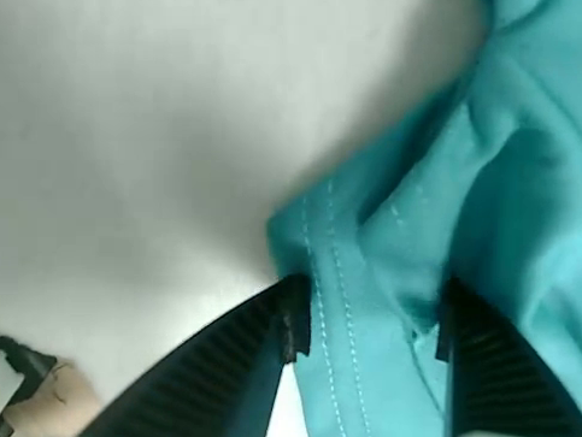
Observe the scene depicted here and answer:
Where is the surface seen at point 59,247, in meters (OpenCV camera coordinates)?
(-0.048, 0.006, 0.120)

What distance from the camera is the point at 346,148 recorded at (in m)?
0.108

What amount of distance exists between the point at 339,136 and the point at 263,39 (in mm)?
23

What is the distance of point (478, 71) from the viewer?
0.102 metres

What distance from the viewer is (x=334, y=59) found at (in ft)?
0.326

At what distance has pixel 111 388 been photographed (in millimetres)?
137

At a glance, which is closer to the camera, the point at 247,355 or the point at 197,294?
the point at 247,355

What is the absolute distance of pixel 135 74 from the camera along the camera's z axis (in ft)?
0.334

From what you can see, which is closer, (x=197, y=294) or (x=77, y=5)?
(x=77, y=5)

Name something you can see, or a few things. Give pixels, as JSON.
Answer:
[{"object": "teal shirt", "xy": [556, 171]}]

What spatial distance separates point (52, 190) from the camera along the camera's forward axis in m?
0.114

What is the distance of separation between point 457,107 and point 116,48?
65 millimetres

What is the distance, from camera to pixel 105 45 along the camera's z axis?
0.101m

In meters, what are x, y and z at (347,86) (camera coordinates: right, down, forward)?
(0.011, -0.025, 0.102)

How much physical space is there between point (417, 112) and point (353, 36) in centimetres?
2.0

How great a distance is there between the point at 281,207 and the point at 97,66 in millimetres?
43

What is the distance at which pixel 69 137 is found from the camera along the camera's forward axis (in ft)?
0.354
